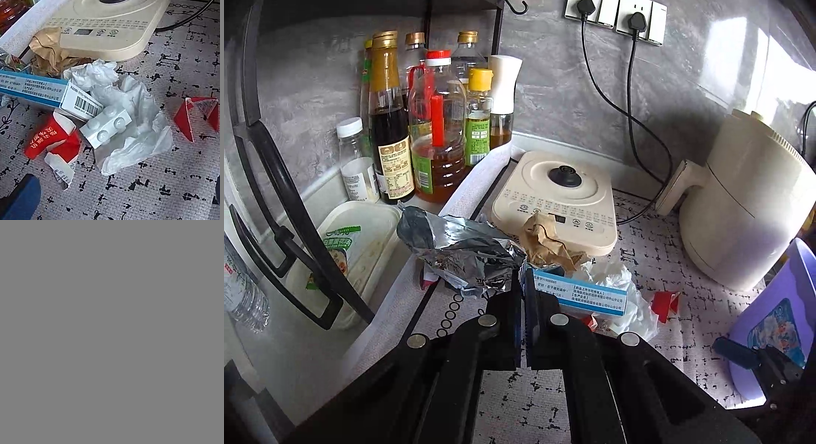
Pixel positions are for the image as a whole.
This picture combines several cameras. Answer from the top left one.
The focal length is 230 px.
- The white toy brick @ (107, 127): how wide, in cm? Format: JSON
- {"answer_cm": 2.3}
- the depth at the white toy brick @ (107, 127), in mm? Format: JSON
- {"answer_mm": 192}
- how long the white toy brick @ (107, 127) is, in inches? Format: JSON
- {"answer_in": 1.7}
